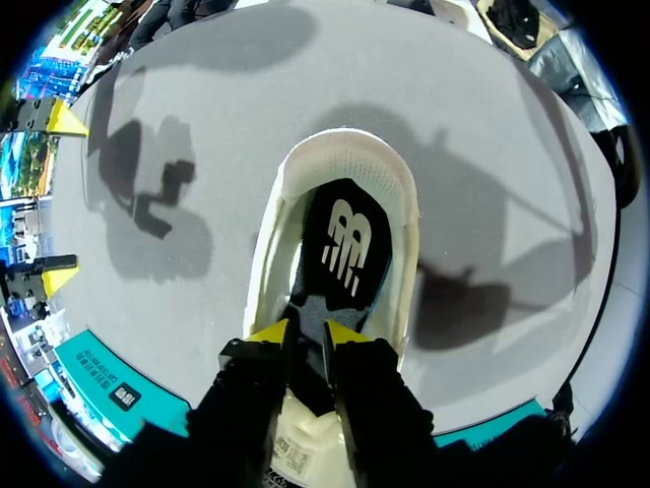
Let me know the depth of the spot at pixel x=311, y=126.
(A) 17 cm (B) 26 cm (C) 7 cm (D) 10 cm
A
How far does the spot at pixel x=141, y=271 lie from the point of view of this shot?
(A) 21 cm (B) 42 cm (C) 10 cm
A
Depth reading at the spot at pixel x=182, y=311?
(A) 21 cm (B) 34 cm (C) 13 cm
A
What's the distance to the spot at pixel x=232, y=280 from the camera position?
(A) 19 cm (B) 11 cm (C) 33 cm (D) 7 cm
A
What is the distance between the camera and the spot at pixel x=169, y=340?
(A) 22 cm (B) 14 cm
A
